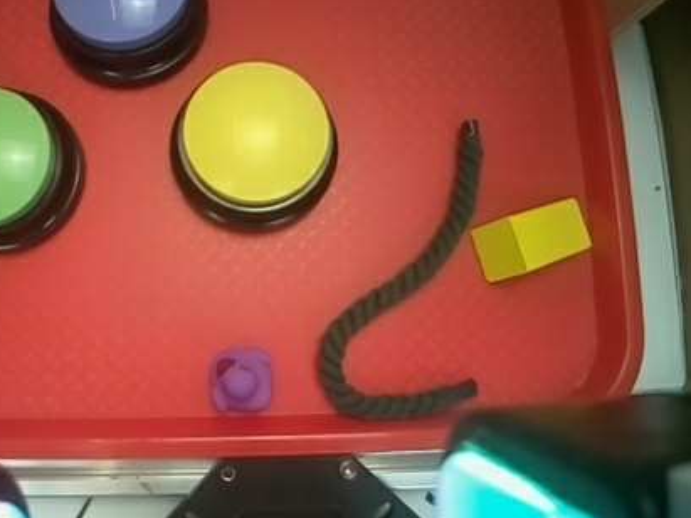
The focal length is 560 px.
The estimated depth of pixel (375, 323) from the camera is 31.5 centimeters.
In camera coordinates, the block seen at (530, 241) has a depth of 31.9 centimeters.
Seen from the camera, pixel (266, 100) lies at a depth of 28.0 centimeters.
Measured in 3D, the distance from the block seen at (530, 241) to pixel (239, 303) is 16.1 centimeters.
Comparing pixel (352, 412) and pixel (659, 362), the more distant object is pixel (659, 362).
